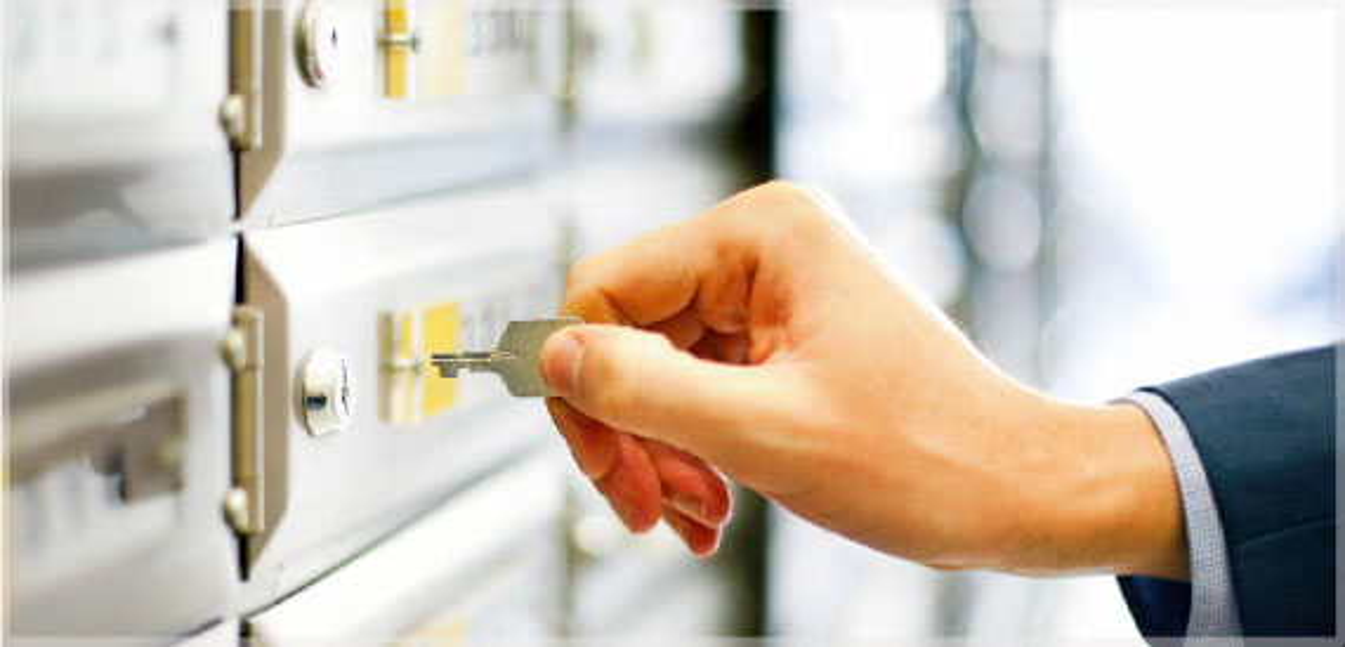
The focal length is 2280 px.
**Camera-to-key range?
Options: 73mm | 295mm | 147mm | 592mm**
592mm

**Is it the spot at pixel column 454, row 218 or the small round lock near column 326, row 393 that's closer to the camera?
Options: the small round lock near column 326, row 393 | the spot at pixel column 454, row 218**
the small round lock near column 326, row 393

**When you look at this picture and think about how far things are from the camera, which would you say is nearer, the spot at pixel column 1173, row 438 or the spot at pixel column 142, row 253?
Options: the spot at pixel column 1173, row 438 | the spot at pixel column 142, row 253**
the spot at pixel column 142, row 253

